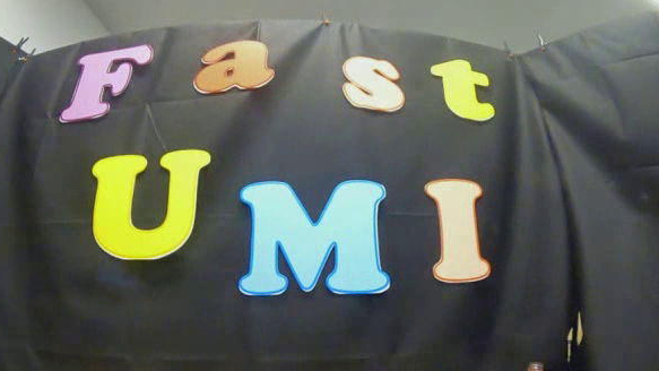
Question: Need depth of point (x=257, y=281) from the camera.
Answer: about 78.9 centimeters

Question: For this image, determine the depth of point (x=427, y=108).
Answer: about 103.5 centimeters

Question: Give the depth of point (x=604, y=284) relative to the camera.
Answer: about 67.4 centimeters

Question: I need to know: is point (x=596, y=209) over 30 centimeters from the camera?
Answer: yes

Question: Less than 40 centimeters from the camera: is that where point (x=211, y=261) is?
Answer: no

